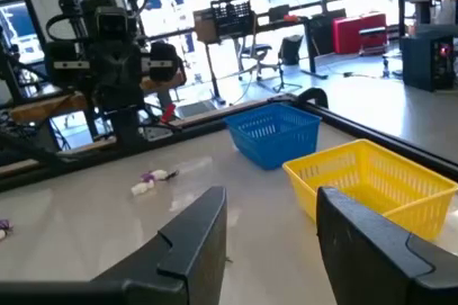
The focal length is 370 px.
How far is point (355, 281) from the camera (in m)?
0.08
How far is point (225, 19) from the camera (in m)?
3.09
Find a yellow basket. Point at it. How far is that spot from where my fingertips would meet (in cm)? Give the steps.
Where the fingertips would meet: pixel (280, 208), depth ≈ 10.9 cm
Yellow basket: pixel (394, 186), depth ≈ 39.8 cm
Forward = object depth − fingertip depth = 39.8 − 10.9 = 28.9 cm
Right of the fingertips ≈ 15.3 cm
Down from the fingertips ≈ 2.6 cm
Total distance = √(forward² + right² + down²) = √(28.9² + 15.3² + 2.6²) = 32.8 cm
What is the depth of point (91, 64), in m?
0.56
